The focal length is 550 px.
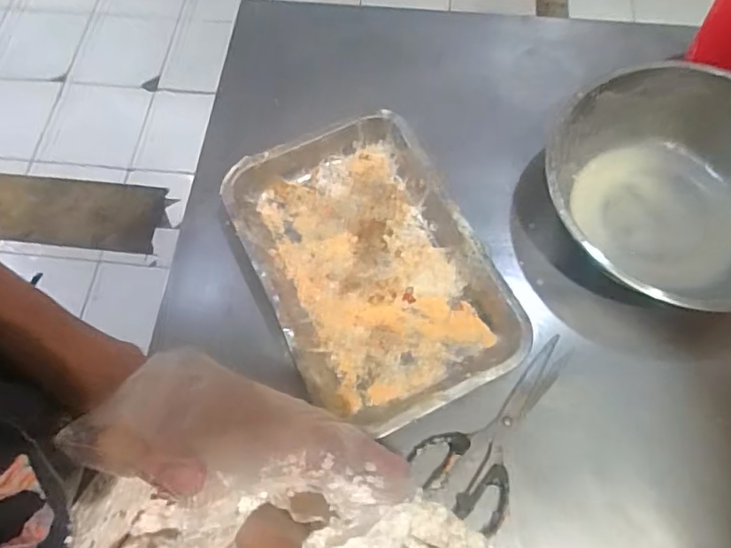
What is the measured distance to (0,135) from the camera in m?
1.695

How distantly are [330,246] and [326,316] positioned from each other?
7.7 centimetres

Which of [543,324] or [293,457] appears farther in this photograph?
[543,324]

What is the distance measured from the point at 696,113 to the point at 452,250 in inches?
11.04

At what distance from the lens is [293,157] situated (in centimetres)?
57.4

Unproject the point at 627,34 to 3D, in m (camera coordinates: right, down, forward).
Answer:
(0.301, -0.275, 0.627)

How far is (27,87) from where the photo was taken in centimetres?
175.9

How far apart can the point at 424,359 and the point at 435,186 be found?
0.171 meters

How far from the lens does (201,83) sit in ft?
5.719

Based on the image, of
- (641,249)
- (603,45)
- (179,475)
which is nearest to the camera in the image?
(179,475)

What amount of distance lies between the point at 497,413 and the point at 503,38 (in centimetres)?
44.5

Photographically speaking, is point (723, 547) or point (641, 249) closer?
point (723, 547)

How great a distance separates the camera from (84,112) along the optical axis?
5.685 ft

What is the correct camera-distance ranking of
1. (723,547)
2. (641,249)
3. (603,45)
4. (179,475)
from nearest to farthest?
(179,475)
(723,547)
(641,249)
(603,45)

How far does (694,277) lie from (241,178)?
17.93 inches

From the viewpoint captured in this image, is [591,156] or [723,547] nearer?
[723,547]

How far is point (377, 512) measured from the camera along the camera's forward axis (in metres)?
0.255

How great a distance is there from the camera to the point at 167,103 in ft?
5.610

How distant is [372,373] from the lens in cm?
50.4

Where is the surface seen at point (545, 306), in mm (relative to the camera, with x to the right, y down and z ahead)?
(176, 32, 533)

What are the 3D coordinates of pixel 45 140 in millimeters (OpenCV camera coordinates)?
(-990, -415, 1687)

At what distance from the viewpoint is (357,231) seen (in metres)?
0.563

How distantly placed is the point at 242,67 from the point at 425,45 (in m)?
0.222
